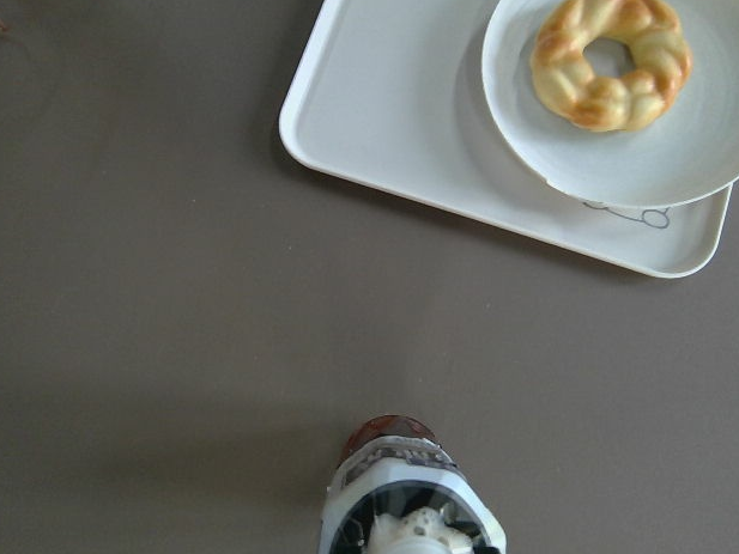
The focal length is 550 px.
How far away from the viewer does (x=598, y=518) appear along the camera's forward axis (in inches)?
13.68

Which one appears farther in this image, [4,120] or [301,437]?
[4,120]

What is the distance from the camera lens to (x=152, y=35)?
0.414 m

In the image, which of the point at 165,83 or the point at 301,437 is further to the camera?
the point at 165,83

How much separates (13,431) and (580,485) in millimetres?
372

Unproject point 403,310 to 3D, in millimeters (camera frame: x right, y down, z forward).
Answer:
(23, 23, 373)

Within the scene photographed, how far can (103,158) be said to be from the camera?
398 mm

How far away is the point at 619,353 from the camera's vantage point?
0.364 meters

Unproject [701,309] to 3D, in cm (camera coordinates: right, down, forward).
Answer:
(22.0, 2.1, 36.7)

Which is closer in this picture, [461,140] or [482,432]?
[482,432]

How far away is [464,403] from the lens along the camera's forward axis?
362mm

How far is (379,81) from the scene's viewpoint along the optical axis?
0.399 metres

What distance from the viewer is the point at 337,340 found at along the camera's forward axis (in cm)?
37.1

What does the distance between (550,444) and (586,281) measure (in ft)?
0.360

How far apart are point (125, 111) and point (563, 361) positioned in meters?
0.356

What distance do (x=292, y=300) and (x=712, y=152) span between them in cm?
29.8

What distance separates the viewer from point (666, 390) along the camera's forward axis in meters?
0.359

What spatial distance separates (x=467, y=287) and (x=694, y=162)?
0.173 m

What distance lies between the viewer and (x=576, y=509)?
34.9 centimetres

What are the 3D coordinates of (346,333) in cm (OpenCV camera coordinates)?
(-1.5, 3.8, 37.2)

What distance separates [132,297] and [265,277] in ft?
0.303
